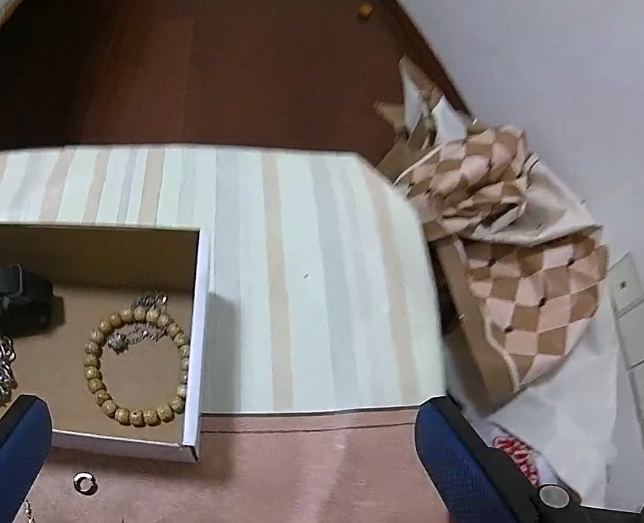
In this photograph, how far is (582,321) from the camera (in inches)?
23.06

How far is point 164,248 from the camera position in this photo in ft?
0.801

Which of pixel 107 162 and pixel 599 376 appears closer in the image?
pixel 107 162

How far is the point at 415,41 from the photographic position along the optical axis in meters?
1.342

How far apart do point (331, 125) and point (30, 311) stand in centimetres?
93.4

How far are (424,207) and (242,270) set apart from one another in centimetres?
39.1

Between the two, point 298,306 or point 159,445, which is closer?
point 159,445

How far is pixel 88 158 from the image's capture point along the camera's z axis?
33.0 cm

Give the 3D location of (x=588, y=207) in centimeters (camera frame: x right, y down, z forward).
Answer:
(49.4, -9.9, 71.3)

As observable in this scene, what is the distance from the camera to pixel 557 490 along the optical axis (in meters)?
0.073

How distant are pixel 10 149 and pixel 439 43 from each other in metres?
1.209

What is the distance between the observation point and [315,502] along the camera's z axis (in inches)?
9.18

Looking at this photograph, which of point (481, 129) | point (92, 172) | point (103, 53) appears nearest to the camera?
point (92, 172)

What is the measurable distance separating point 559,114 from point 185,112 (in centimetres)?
83.6

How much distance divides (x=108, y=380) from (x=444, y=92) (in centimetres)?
122.4

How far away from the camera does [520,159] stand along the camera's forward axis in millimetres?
666

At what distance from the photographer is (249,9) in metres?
1.341

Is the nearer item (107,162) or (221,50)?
(107,162)

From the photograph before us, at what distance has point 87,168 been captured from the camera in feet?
1.064

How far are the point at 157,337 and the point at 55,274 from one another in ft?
0.265

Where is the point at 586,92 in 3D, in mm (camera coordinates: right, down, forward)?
(502, -302, 680)

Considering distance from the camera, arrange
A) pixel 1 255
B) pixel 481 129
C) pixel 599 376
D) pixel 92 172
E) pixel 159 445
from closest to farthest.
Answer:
pixel 159 445 < pixel 1 255 < pixel 92 172 < pixel 599 376 < pixel 481 129

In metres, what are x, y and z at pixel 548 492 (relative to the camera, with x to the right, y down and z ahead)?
(0.047, 0.044, 0.072)
